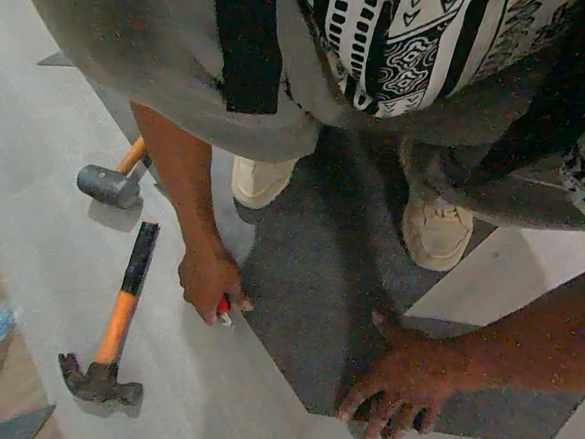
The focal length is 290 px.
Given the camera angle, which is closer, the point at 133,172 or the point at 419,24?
the point at 419,24

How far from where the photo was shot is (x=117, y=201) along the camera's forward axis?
51.8cm

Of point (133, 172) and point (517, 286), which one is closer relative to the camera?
point (517, 286)

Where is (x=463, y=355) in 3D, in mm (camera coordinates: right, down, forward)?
(245, 196, 417)

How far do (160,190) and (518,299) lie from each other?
65.2cm

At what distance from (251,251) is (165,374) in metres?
0.232

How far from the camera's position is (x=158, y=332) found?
0.476 metres

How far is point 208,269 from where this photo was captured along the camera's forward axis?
0.478 meters

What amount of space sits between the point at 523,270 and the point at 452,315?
0.140 metres

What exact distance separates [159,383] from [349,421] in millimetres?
290

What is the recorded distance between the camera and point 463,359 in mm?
415

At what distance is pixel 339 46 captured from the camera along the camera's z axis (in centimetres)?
20.9

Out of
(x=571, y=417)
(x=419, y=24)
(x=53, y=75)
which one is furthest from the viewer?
(x=53, y=75)

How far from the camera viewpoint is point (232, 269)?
49.3 centimetres

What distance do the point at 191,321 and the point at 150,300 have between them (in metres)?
0.078

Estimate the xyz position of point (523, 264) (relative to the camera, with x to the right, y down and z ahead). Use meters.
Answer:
(0.388, 0.076, 0.488)

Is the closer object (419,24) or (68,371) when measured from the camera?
(419,24)

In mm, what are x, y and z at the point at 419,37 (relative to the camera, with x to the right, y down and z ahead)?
(79, -114, 182)

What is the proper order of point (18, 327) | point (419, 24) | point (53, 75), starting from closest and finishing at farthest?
1. point (419, 24)
2. point (18, 327)
3. point (53, 75)

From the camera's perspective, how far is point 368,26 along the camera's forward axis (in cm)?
19.1

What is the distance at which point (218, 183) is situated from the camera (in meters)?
0.512

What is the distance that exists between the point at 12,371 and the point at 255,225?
0.453 m

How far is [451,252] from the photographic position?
18.65 inches
